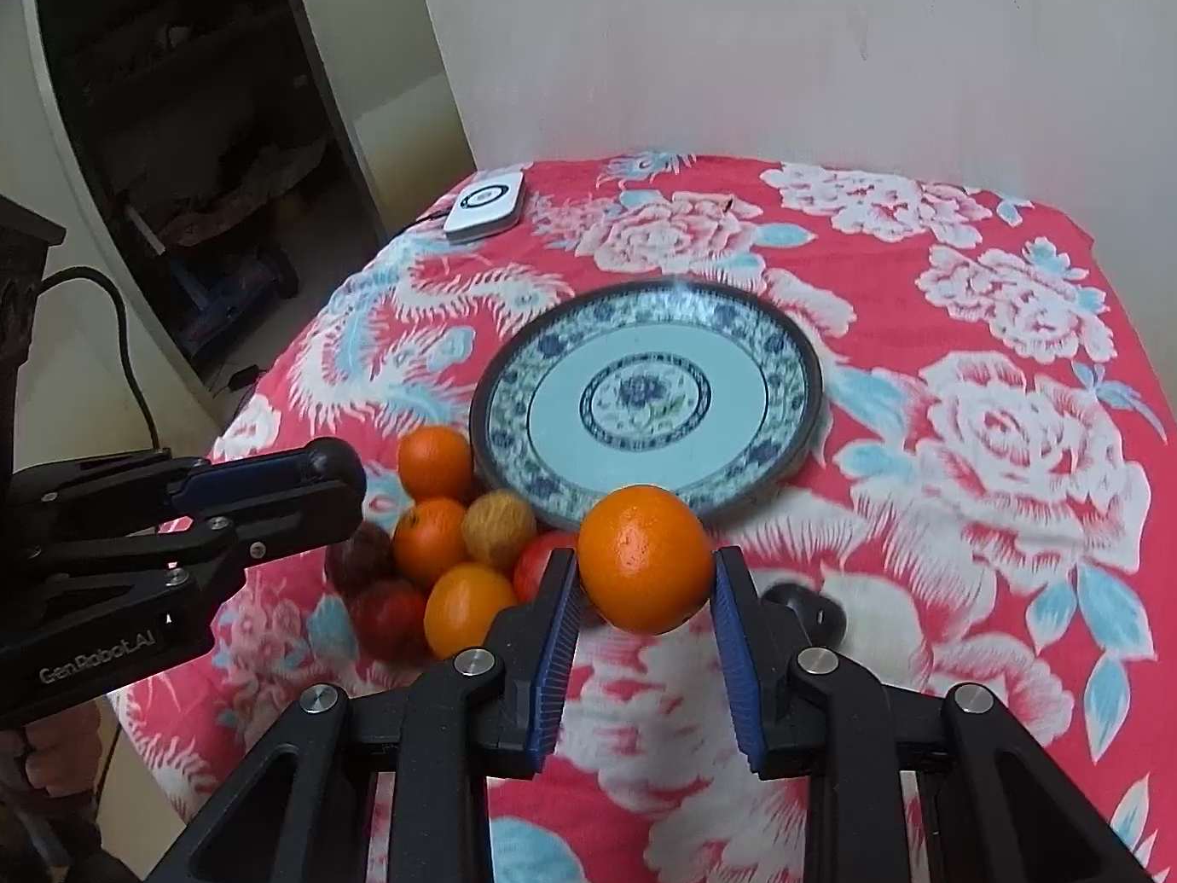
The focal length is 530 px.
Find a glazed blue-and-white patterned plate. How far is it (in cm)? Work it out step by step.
Location: (683, 387)
Endpoints: (471, 414), (821, 387)
Span in pixels = sqrt((821 - 471)^2 + (414 - 387)^2) = 351 px
Real span ≈ 14.6 cm
Distance from the camera = focal length * real span / span in pixels = 530 * 14.6 / 351 = 22.0 cm
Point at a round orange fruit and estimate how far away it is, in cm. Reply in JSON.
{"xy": [646, 560], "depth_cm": 10.4}
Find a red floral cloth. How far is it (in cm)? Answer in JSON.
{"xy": [996, 499], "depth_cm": 16.4}
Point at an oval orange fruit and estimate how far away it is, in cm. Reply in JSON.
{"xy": [427, 537], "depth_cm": 16.7}
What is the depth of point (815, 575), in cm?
16.4
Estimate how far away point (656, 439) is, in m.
0.209
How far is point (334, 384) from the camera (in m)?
0.276
